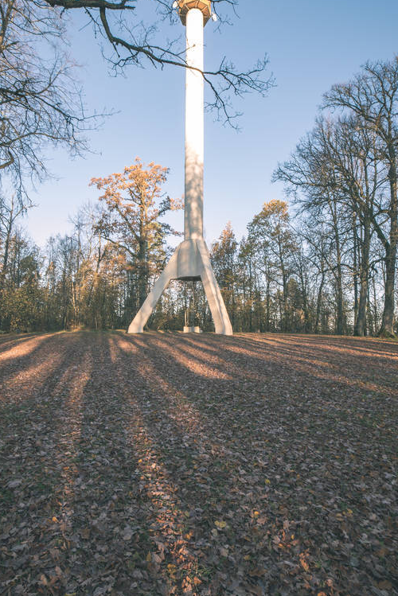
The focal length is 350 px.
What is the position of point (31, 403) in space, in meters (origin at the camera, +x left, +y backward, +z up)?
(2.85, -5.88, -1.78)

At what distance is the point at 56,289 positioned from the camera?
74.4ft

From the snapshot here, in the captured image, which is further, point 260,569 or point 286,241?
point 286,241

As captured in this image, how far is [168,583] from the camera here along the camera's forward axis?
2.39 meters

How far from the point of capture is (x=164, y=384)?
24.2ft

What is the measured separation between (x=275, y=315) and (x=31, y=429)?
2470cm

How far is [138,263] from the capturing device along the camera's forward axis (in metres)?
23.5

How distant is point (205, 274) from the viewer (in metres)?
17.0

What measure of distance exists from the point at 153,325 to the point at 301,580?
76.3ft

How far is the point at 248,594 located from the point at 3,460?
300 cm

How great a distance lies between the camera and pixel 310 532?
9.53 ft

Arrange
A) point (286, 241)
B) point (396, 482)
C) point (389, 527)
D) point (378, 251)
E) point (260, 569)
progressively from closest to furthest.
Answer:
point (260, 569) < point (389, 527) < point (396, 482) < point (378, 251) < point (286, 241)

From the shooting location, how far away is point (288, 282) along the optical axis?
1091 inches

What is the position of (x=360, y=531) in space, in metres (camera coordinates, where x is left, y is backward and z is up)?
(-1.30, -2.92, -1.89)

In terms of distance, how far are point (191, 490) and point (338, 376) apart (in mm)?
5345

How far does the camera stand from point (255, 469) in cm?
393

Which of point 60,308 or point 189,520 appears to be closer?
point 189,520

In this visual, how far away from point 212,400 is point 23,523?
3.80 m

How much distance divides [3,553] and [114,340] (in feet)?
38.7

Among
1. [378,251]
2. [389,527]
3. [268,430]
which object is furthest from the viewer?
[378,251]

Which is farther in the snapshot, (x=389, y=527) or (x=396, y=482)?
(x=396, y=482)

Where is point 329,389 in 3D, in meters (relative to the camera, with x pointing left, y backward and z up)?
(-2.48, -6.85, -1.75)

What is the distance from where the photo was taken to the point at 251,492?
137 inches
